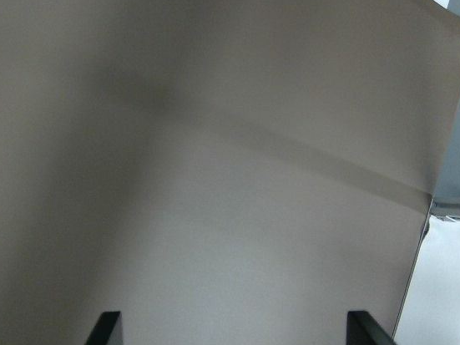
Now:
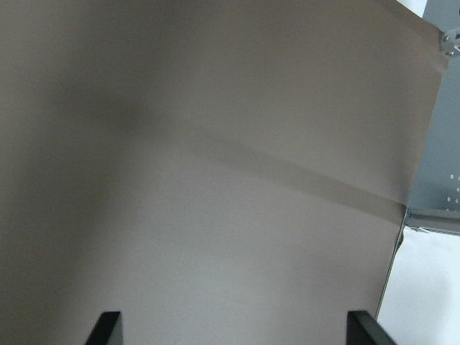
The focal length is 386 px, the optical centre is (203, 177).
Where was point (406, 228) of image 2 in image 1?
[432, 217]
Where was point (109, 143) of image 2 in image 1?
[142, 126]
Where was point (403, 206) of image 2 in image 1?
[429, 195]
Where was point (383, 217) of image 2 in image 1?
[409, 205]
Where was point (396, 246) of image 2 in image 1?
[422, 235]
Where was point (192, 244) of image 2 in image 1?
[220, 225]
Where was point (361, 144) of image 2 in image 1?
[385, 132]
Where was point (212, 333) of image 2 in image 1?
[239, 313]
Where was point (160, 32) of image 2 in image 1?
[190, 22]
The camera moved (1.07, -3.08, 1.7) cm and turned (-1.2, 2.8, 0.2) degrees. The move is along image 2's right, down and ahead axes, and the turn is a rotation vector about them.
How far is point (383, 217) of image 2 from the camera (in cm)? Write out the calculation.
Same point in image 1: (409, 205)
Lens distortion: small
Corrected for the turn = (409, 205) rotated by (1.2, -2.8, -0.2) degrees = (385, 196)
Parallax in y = 196 - 217 = -21 px
Pixels from centre = 196 - 177 = 19 px
Depth = (focal length * move down - pixels from centre * move ahead) / parallax = (386 * (-3.08) - 19 * 1.7) / (-21) = (-1188.88 - 32.3) / (-21) = -1221.18 / (-21) = 58.2 cm
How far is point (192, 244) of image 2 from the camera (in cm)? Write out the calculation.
Same point in image 1: (220, 225)
Lens distortion: small
Corrected for the turn = (220, 225) rotated by (1.2, -2.8, -0.2) degrees = (201, 217)
Parallax in y = 217 - 244 = -27 px
Pixels from centre = 217 - 177 = 40 px
Depth = (focal length * move down - pixels from centre * move ahead) / parallax = (386 * (-3.08) - 40 * 1.7) / (-27) = (-1188.88 - 68) / (-27) = -1256.88 / (-27) = 46.6 cm
